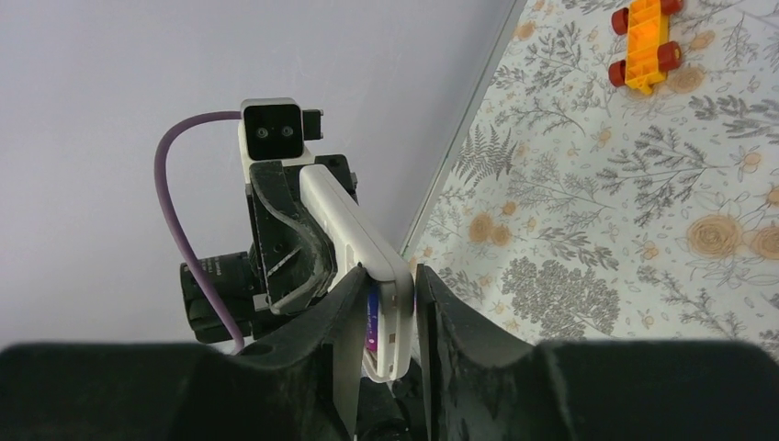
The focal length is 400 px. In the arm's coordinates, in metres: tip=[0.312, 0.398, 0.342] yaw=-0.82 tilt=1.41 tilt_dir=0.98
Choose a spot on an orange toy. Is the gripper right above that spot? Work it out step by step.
Orange toy: pixel (639, 20)
Going straight down, the gripper lands at: (391, 273)
Offset right in the image ≈ 0.029 m
Offset up in the image ≈ 0.323 m
Image right, in the arm's axes = (cos(yaw), sin(yaw)) = (cos(-0.82), sin(-0.82)) = (0.682, -0.731)
Image up, in the arm's axes = (-sin(yaw), cos(yaw)) = (0.731, 0.682)
Move = offset right × image right + offset up × image up = 0.029 × (0.682, -0.731) + 0.323 × (0.731, 0.682) = (0.256, 0.199) m
Goal = tip + move = (0.312, 0.398) + (0.256, 0.199) = (0.568, 0.597) m
Distance to move = √(0.256² + 0.199²) = 0.324 m
Lined up (within 0.02 m)? 0.324 ≥ 0.02, so no
